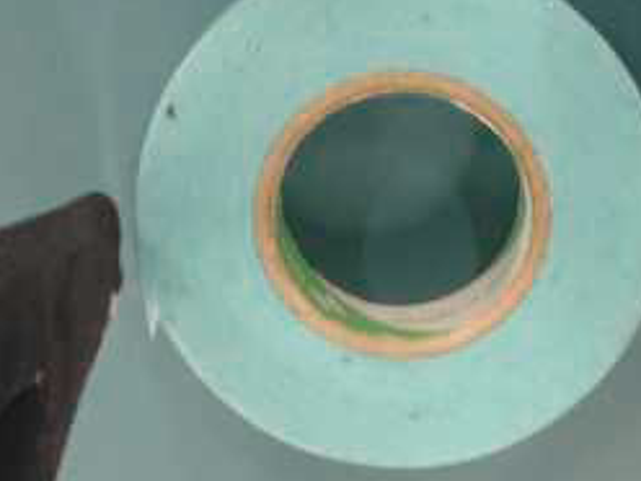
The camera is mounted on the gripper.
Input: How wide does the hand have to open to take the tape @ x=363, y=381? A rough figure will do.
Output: 5cm
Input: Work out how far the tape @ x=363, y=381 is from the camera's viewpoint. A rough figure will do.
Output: 17cm
